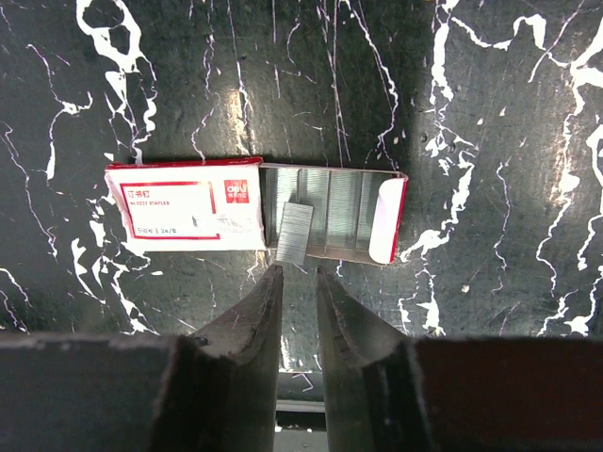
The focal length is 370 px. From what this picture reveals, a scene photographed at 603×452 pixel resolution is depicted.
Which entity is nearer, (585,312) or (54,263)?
(585,312)

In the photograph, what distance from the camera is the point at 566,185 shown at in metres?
0.144

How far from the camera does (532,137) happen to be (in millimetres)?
139

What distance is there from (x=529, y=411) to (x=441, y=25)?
0.445ft

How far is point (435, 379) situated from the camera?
0.104ft

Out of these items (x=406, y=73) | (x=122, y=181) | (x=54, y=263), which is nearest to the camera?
(x=406, y=73)

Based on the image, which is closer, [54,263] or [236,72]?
[236,72]

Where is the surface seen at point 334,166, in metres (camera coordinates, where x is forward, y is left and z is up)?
(0.155, -0.012, 0.027)

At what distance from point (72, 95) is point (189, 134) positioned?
55 mm

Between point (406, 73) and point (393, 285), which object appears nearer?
point (406, 73)

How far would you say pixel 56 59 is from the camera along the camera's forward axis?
15.5 cm

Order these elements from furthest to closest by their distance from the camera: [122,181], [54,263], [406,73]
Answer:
[54,263]
[122,181]
[406,73]

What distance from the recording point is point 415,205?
157 millimetres

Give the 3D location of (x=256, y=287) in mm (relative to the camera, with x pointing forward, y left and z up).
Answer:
(120, 16, -19)

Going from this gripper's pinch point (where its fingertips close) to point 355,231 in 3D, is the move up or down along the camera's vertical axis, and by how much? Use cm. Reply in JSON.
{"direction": "up", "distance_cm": 1.9}

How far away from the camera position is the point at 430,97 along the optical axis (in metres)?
0.139

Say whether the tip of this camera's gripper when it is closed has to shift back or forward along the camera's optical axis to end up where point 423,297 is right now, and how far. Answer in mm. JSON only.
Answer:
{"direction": "forward", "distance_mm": 25}

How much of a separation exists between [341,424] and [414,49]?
12.6 centimetres

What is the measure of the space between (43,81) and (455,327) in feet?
0.718

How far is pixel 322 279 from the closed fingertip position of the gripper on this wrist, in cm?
2.3

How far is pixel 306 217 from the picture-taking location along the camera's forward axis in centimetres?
15.8

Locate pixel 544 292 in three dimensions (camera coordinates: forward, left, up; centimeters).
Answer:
(16.4, -10.7, -2.8)

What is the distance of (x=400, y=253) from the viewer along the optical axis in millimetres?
167

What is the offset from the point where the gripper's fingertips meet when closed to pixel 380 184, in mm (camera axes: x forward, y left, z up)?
(4, -33, 38)

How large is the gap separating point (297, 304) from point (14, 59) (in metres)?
0.167

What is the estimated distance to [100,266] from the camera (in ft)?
0.642

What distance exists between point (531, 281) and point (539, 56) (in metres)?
0.092
